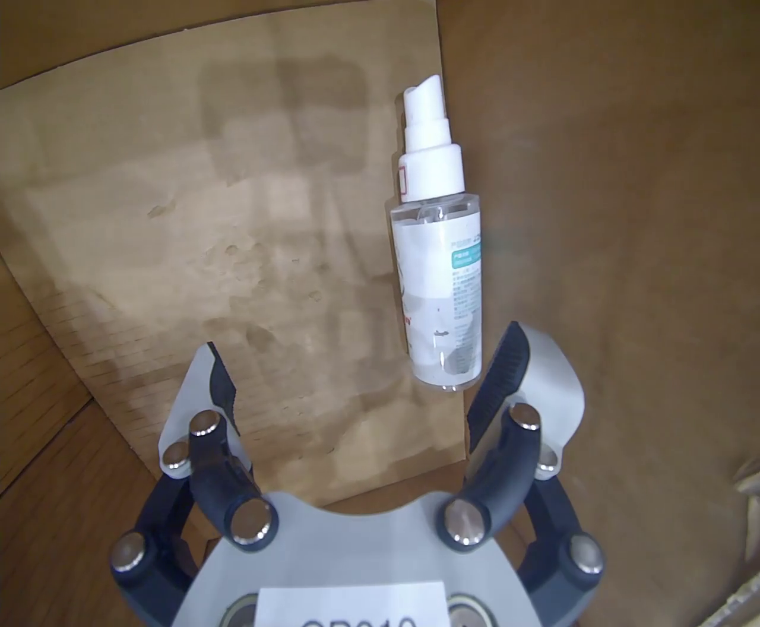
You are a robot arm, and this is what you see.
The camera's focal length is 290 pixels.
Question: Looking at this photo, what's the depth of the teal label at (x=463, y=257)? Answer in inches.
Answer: About 5 inches.

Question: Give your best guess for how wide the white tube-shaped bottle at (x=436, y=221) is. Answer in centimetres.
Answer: About 4 centimetres.

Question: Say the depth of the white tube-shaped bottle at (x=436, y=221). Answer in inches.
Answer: About 5 inches.

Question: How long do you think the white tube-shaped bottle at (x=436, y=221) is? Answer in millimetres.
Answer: About 146 millimetres.

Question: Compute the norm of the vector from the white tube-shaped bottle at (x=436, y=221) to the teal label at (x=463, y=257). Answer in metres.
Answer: About 0.02 metres.

